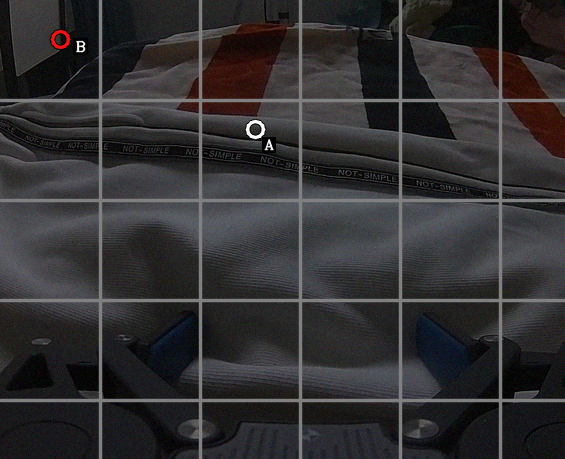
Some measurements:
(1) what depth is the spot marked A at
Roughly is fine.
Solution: 27cm
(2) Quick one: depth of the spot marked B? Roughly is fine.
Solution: 112cm
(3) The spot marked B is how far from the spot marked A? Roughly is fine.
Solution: 134cm
